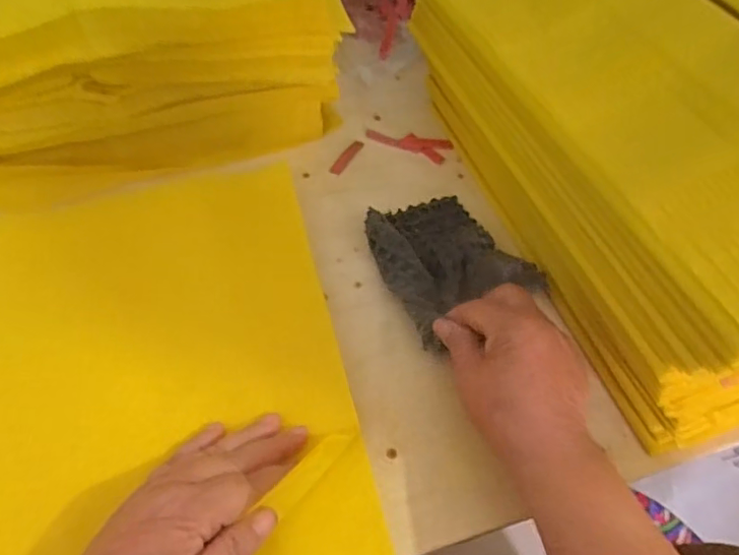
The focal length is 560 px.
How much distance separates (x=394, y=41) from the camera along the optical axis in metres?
0.578

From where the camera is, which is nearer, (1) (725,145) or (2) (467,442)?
(1) (725,145)

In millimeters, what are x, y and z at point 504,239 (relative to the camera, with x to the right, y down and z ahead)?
(110, -31, 462)

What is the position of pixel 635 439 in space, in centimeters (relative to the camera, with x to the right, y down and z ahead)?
(17.4, 10.6, 37.0)

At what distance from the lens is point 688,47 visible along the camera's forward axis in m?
0.330

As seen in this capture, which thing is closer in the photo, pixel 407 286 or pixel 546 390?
pixel 546 390

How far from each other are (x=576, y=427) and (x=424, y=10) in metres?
0.343

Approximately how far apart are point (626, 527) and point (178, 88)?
0.419 metres

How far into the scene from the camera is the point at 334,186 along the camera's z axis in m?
0.496

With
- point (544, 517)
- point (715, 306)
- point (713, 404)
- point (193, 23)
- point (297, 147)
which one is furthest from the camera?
point (297, 147)

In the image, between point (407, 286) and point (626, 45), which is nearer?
point (626, 45)

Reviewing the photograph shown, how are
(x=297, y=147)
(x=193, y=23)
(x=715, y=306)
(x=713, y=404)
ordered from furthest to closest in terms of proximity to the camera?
(x=297, y=147) → (x=193, y=23) → (x=713, y=404) → (x=715, y=306)

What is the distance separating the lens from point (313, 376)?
0.360 metres

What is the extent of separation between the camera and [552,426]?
0.298 meters

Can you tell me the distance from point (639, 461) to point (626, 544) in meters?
0.120

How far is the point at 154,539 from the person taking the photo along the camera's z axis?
0.833 ft

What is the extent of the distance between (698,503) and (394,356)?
1.558 feet

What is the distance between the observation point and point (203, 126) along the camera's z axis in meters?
0.484

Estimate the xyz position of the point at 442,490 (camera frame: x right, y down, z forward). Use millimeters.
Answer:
(45, 131, 347)

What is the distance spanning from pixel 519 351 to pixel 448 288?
0.107 meters

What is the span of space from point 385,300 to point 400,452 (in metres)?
0.115

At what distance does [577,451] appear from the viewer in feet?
0.961

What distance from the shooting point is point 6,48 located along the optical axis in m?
0.377
